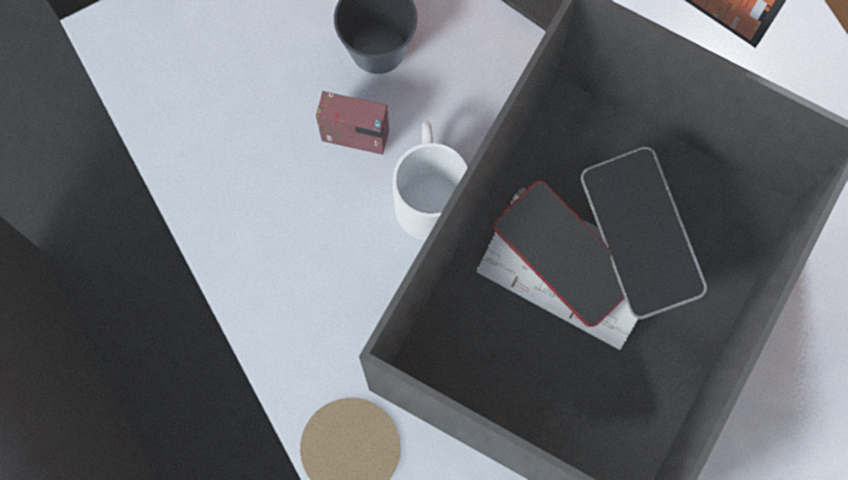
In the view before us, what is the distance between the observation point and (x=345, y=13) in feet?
4.565

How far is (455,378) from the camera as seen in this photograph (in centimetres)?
135.0

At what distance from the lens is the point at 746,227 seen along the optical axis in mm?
1389

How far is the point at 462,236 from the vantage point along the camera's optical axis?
4.503ft

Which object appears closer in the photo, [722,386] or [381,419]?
[722,386]

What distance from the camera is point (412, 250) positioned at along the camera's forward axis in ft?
4.547

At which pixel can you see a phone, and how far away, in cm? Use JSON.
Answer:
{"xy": [643, 233], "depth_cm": 129.2}

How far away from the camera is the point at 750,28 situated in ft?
4.336

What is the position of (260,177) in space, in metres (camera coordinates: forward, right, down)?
(1.405, -0.173, -0.066)

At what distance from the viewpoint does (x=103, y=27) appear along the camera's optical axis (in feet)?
4.748

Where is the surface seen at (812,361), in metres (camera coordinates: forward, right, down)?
(1.357, 0.398, 0.124)

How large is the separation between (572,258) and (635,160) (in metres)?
0.116

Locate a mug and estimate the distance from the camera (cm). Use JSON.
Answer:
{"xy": [425, 183], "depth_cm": 139.9}

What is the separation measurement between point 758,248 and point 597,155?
19.4 centimetres

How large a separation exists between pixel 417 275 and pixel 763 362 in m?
0.407

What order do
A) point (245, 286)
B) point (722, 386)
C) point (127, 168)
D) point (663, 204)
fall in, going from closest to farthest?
point (722, 386) < point (663, 204) < point (245, 286) < point (127, 168)

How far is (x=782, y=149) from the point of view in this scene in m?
1.299

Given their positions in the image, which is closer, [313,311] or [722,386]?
[722,386]

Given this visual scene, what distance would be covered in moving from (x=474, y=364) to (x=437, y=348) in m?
0.041
